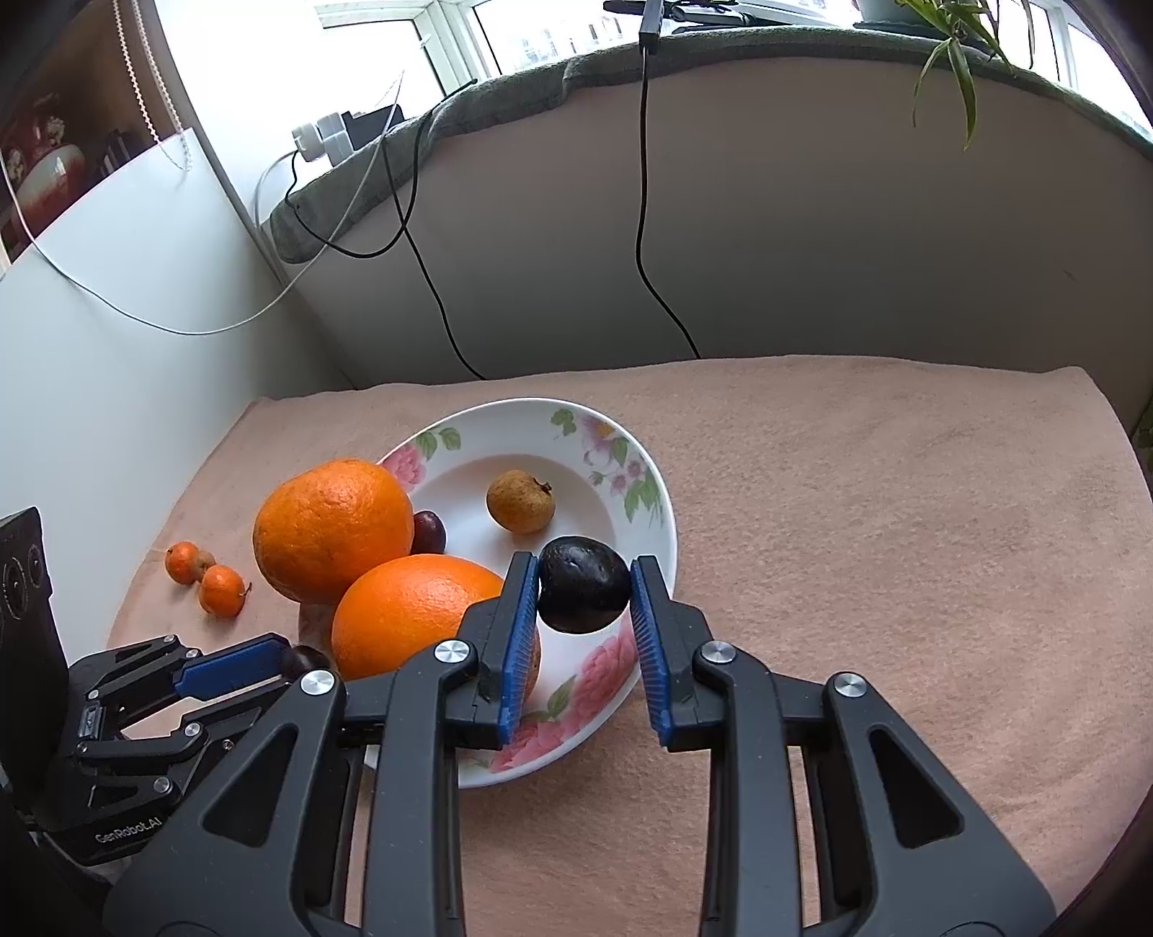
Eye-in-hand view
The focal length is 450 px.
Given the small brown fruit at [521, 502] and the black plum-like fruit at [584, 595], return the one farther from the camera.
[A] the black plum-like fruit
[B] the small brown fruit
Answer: B
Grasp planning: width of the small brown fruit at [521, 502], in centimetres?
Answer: 3.1 centimeters
